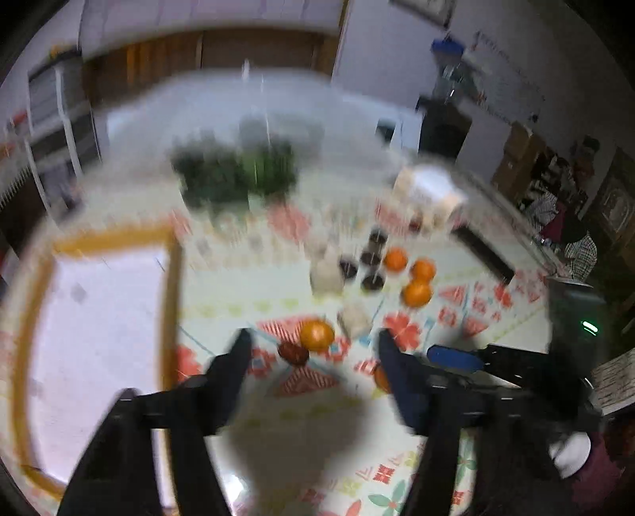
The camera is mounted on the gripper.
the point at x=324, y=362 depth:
229 mm
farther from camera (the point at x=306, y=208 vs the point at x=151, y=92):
the point at x=151, y=92
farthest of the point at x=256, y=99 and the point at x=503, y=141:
the point at x=503, y=141
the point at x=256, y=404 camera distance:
190 mm
